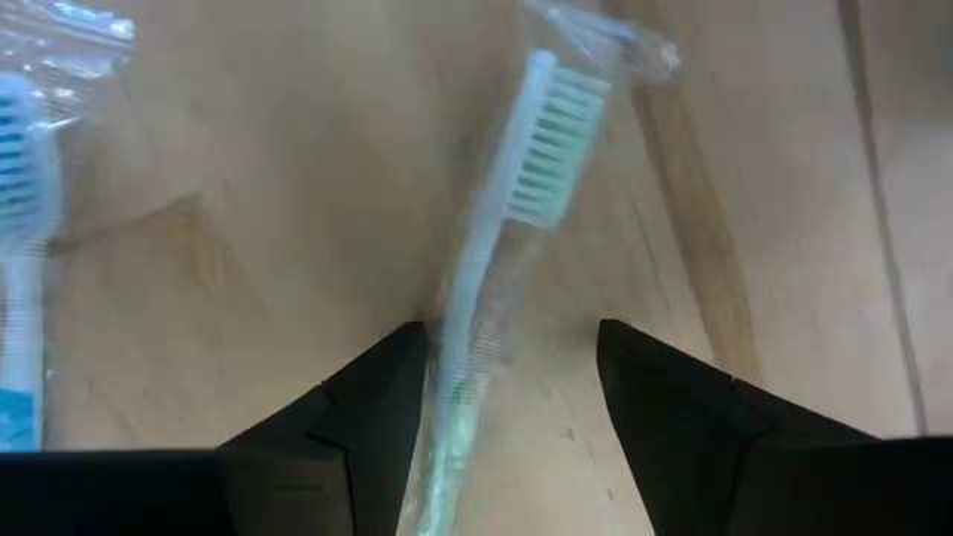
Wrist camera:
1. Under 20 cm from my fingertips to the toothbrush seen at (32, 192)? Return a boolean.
True
